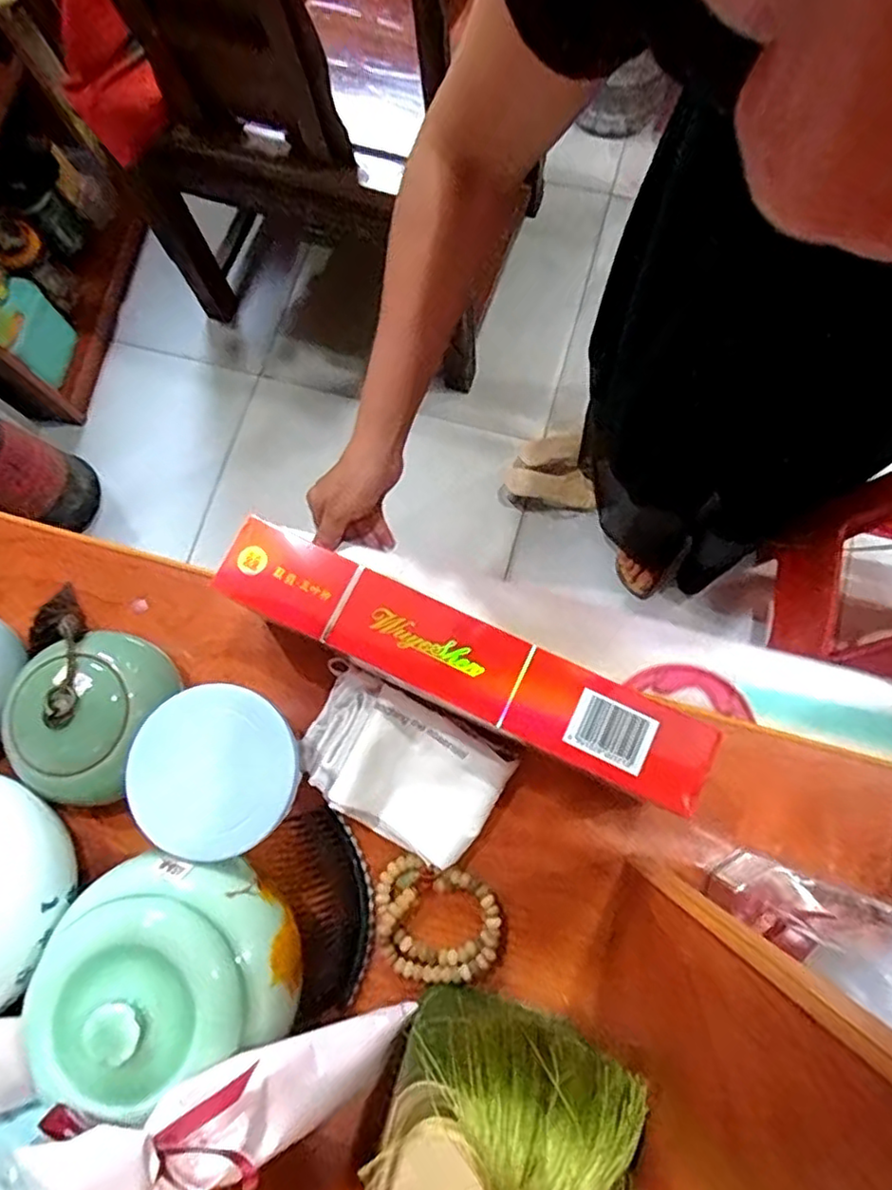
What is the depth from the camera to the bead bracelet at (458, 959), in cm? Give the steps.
Edges: (418, 857), (418, 984)
True size across the line of sight ~ 7.8 cm
Apparent size = 984 - 857 = 127 px
Focal length ~ 640 px
Depth = focal length * true size / apparent size = 640 * 7.8 / 127 = 39.3 cm
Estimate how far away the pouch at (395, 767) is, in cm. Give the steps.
Edges: (312, 721), (487, 821)
True size across the line of sight ~ 12.7 cm
Apparent size = sqrt((487 - 312)**2 + (821 - 721)**2) = 202 px
Depth = focal length * true size / apparent size = 640 * 12.7 / 202 = 40.2 cm
